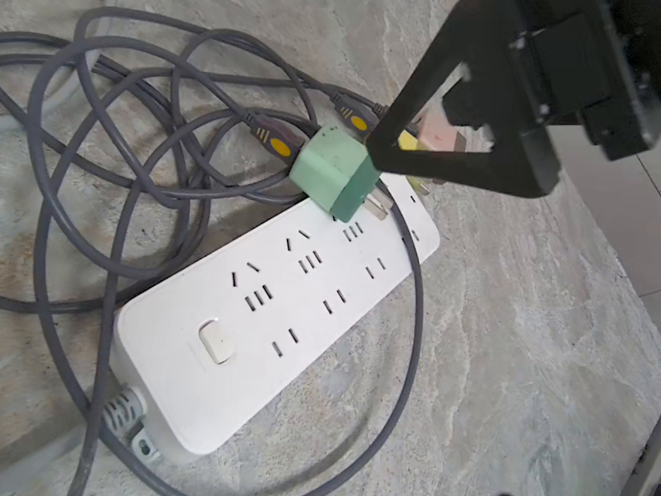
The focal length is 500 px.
Shifting the green charger which way, left or right in the camera view, would widen the horizontal gap between it and the white power strip?
A) left
B) right
B)
If the white power strip is tapped gently on its right side as the camera sees it, so it shifts a bit, are the green charger and the white power strip closer together or further apart afterwards?
A) closer together
B) further apart
B)
